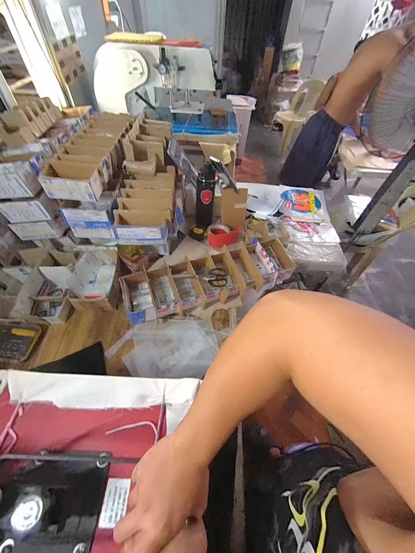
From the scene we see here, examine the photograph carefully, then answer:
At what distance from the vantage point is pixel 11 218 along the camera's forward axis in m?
0.787

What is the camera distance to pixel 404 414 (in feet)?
0.423

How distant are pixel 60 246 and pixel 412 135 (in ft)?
4.828

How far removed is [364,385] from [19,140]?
42.88 inches

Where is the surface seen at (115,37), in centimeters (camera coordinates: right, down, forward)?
(-45.7, -119.1, 112.5)

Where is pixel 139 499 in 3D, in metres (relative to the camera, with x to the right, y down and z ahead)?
(-0.086, 0.283, 0.285)

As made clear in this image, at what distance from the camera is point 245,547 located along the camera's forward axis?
1.572 ft

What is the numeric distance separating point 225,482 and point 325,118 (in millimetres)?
1997

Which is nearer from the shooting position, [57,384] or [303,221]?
[57,384]

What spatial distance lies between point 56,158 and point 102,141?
0.228 m

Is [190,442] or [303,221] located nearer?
[190,442]

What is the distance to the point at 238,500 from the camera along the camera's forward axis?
0.523 m

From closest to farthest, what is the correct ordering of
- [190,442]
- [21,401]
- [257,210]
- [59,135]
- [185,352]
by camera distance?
[190,442] < [21,401] < [185,352] < [59,135] < [257,210]

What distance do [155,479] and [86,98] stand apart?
1.821 metres

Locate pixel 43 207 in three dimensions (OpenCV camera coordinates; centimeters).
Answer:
(-55.1, -23.3, 75.8)

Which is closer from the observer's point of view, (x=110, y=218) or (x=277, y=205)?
(x=110, y=218)

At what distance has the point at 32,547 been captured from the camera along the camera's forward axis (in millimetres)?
346

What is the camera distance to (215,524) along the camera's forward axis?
53.0 centimetres

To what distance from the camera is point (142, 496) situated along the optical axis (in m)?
0.286

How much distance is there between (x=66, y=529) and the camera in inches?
14.02

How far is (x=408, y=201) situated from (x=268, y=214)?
124.2 cm

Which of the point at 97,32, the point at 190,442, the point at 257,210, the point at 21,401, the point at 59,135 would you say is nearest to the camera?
the point at 190,442

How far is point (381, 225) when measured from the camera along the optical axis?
1468mm
